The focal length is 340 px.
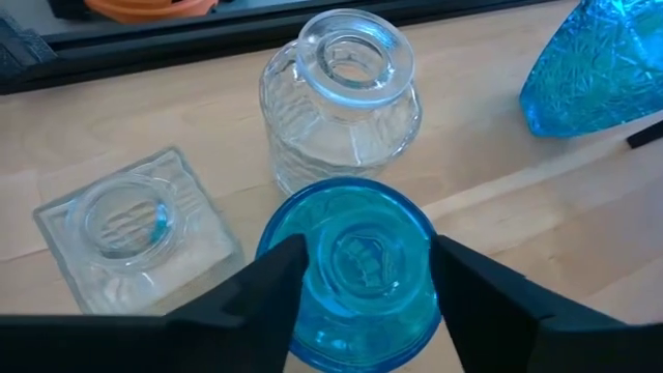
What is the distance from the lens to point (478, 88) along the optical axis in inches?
9.69

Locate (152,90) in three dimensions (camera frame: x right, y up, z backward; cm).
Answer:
(-10.9, 5.9, -19.9)

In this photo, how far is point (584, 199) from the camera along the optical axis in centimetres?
23.2

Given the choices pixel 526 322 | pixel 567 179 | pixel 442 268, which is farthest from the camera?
pixel 567 179

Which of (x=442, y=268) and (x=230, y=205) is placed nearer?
(x=442, y=268)

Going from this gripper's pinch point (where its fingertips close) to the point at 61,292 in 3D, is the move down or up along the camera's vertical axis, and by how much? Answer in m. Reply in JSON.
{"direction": "down", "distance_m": 0.030}

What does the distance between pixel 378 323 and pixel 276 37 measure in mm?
198

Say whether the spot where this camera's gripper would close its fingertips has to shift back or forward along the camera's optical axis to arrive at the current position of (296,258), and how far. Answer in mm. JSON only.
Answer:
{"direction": "back", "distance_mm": 20}

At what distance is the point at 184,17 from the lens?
0.212m

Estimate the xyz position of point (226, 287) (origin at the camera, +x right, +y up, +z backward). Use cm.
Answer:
(-2.2, -2.0, -6.8)

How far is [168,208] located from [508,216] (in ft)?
0.671

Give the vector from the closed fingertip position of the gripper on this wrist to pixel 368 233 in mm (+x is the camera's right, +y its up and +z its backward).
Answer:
(1, 5, 0)

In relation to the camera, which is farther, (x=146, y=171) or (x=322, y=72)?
(x=146, y=171)

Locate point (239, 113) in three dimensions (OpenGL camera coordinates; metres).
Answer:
(-0.058, 0.047, -0.205)

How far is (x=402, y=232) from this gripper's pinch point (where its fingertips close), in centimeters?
1.3

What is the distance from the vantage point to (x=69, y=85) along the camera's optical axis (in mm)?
191

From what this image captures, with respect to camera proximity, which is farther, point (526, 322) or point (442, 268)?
point (442, 268)

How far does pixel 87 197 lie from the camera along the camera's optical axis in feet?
0.571

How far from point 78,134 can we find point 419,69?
0.716ft

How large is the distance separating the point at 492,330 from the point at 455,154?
0.554 feet

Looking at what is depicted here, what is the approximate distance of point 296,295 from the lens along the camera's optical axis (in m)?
0.091

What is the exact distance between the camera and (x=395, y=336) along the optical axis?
3.93 inches

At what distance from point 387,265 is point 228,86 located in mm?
159

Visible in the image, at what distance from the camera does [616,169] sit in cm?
24.6

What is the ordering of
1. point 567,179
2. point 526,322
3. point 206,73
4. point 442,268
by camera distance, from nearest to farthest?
point 526,322
point 442,268
point 206,73
point 567,179

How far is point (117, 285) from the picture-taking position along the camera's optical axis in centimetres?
16.4

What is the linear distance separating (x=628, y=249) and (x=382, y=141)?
0.697 ft
